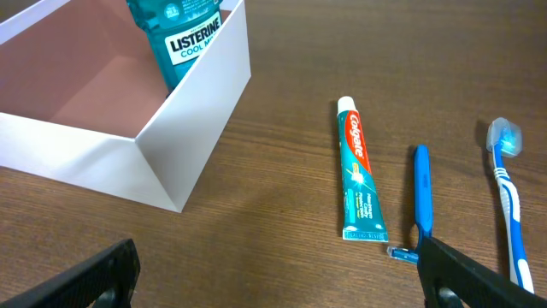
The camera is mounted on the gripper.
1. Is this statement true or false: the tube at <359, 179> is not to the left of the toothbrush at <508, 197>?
false
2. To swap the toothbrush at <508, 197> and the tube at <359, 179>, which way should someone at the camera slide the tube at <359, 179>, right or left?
right
